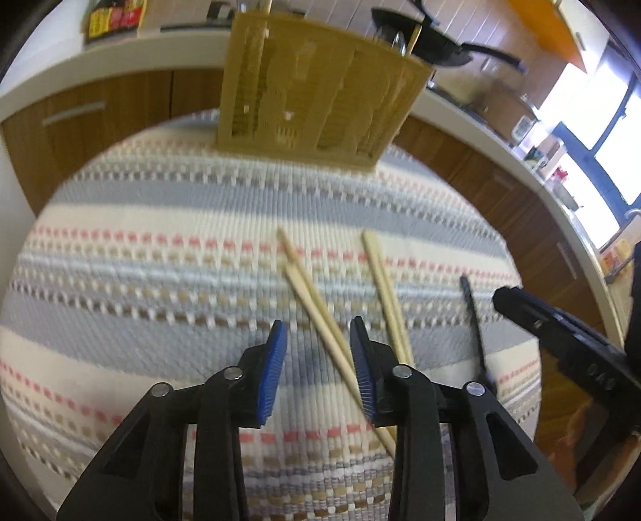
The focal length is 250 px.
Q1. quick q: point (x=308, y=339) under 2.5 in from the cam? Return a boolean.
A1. False

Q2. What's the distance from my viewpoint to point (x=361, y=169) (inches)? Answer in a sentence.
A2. The estimated depth of point (x=361, y=169) from the camera is 10.1 in.

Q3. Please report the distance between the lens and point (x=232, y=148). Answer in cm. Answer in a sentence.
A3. Looking through the camera, point (x=232, y=148) is about 21.0 cm away.

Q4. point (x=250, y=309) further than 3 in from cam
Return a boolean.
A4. True

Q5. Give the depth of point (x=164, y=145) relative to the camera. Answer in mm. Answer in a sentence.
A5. The range from the camera to point (x=164, y=145) is 194 mm.

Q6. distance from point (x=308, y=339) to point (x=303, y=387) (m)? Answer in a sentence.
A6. The real-world distance between point (x=308, y=339) and point (x=303, y=387) is approximately 0.031 m.

